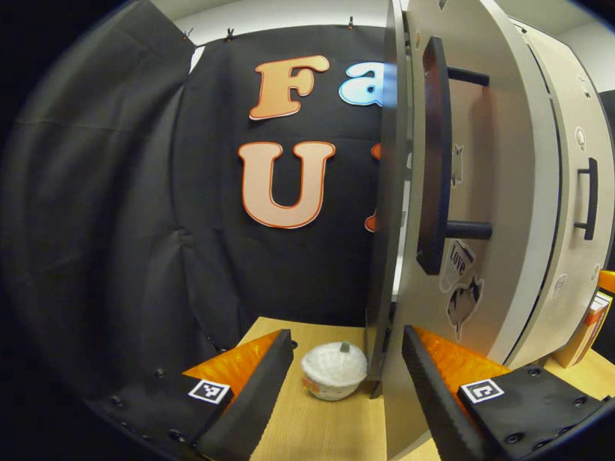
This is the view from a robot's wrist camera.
Q: How much further away from here is the spot at pixel (285,113) than the spot at pixel (252,347)? Reply in plain English.
A: The distance from the camera to the spot at pixel (285,113) exceeds that to the spot at pixel (252,347) by 59 cm.
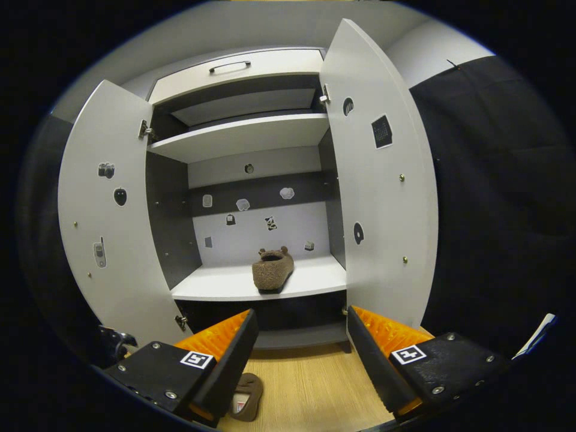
Q: How much further away from here is the spot at pixel (176,106) than the spot at pixel (366,176)? Reply in plain English.
A: The distance from the camera to the spot at pixel (176,106) exceeds that to the spot at pixel (366,176) by 17 cm.
